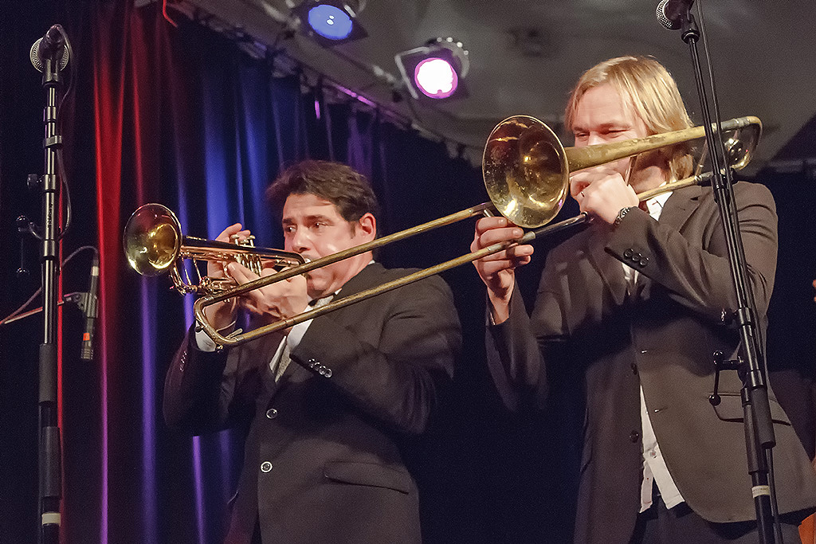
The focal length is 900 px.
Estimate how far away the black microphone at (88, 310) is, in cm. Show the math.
Edge pixels: (91, 247), (86, 360)
Actual size across the line of sight ≈ 33.8 cm
Size in the image = √((91 - 86)² + (360 - 247)²) = 113 px
Depth = focal length · actual size / size in the image = 900 · 33.8 / 113 = 269.2 cm
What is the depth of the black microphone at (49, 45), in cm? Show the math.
Edge pixels: (58, 24), (58, 70)
Actual size across the line of sight ≈ 13.6 cm
Size in the image = 70 - 24 = 46 px
Depth = focal length · actual size / size in the image = 900 · 13.6 / 46 = 266.1 cm
